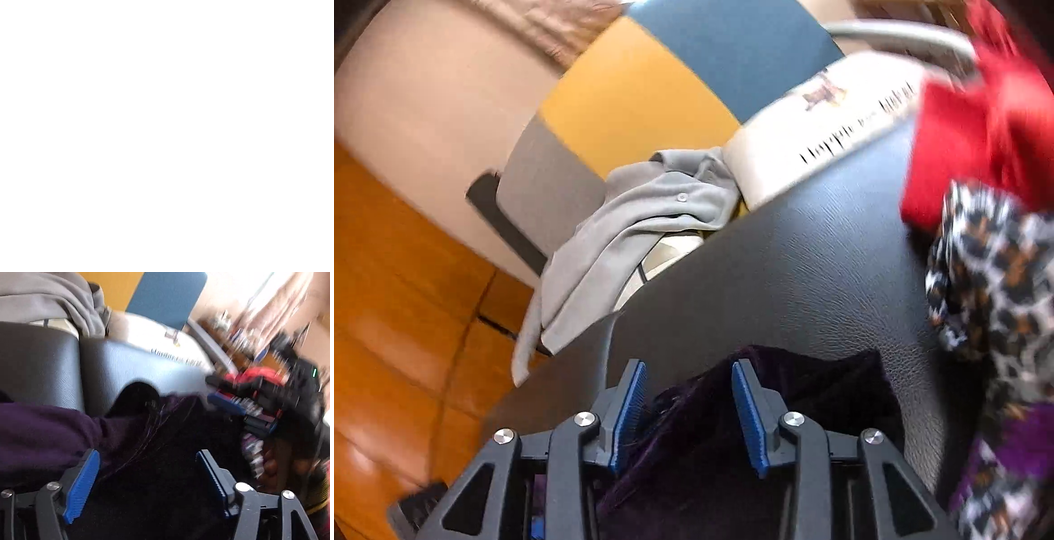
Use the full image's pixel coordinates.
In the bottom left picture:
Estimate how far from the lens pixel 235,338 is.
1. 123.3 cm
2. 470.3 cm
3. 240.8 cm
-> 1. 123.3 cm
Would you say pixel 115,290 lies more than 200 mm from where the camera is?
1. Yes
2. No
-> 1. Yes
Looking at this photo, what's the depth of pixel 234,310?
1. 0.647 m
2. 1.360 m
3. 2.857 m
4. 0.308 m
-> 2. 1.360 m
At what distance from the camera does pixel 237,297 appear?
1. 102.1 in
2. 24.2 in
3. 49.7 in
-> 3. 49.7 in
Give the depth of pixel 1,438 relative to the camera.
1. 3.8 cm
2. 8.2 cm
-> 2. 8.2 cm
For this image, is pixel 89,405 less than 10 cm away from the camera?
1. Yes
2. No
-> 2. No
